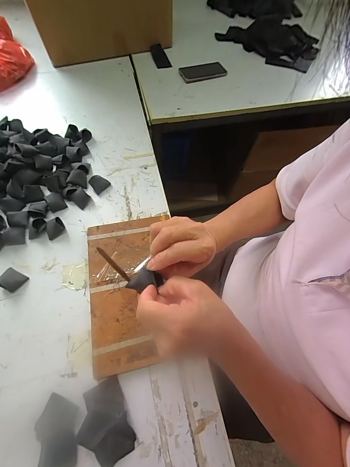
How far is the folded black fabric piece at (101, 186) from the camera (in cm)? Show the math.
Edges: (92, 176), (104, 190)
Real size parallel to the image plane ~ 4.6 cm
Size in pixels = sqrt((104 - 92)**2 + (190 - 176)**2) = 18 px
Focal length ~ 200 px
Distance from the camera = focal length * real size / size in pixels = 200 * 4.6 / 18 = 51.1 cm
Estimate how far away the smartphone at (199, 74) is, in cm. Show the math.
Edges: (180, 76), (225, 69)
Real size parallel to the image plane ~ 15.6 cm
Size in pixels = sqrt((225 - 180)**2 + (76 - 69)**2) = 46 px
Distance from the camera = focal length * real size / size in pixels = 200 * 15.6 / 46 = 67.8 cm
